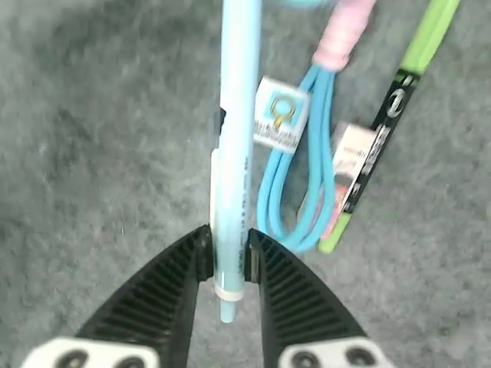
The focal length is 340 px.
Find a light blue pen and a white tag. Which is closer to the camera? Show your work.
Light blue pen: pixel (232, 137), depth ~ 10.9 cm
White tag: pixel (281, 105), depth ~ 17.1 cm
Depths: 10.9 < 17.1
Closer: light blue pen
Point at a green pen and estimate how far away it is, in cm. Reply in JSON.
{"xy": [439, 15], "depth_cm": 15.4}
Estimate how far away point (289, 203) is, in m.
0.188
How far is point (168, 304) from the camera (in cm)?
9.2
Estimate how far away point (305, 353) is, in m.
0.076
